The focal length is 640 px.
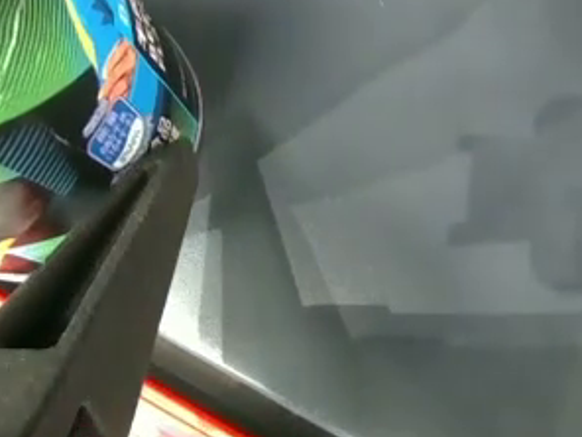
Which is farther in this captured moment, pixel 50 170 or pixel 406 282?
pixel 406 282

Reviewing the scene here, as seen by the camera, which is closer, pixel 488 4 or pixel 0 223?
pixel 0 223

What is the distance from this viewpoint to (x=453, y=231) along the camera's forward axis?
0.139 metres

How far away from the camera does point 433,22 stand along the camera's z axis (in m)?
0.151

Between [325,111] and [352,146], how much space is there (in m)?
0.011

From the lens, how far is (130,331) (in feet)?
0.317

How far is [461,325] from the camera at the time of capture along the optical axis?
0.439ft

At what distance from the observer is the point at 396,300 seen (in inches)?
5.38

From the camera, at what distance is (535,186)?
0.139 m

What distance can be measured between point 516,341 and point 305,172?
0.058 m

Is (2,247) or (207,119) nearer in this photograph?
(2,247)

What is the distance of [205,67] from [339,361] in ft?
0.241

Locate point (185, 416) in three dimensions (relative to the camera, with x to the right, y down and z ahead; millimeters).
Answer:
(-21, 41, 143)

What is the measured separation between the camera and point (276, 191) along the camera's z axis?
0.478ft

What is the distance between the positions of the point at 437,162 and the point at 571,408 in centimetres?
5.8

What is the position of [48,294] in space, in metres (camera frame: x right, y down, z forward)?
(-0.030, 0.009, 0.088)

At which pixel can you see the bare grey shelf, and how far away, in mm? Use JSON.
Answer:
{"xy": [549, 282], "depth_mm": 134}

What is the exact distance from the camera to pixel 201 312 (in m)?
0.142
